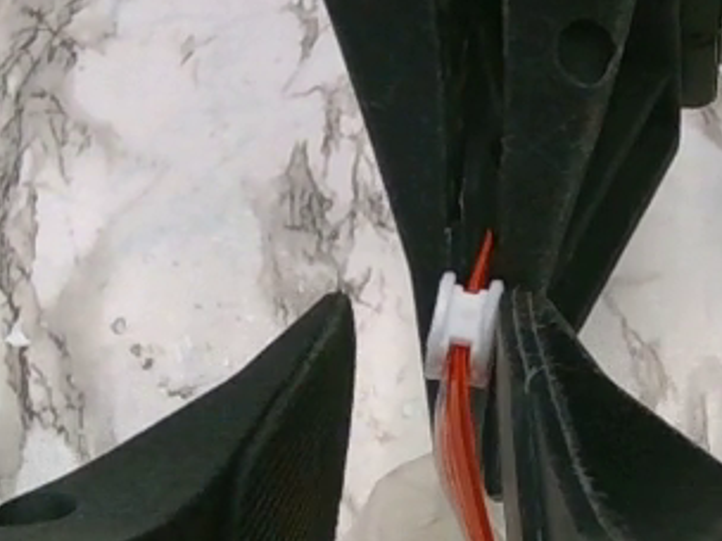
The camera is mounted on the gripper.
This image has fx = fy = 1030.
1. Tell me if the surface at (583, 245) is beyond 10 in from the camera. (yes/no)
No
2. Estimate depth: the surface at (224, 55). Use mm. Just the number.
442
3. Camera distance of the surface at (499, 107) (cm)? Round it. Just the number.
15
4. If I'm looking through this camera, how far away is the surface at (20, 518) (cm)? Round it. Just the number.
8
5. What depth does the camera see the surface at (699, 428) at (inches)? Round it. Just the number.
15
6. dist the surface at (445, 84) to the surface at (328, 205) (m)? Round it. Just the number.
0.27
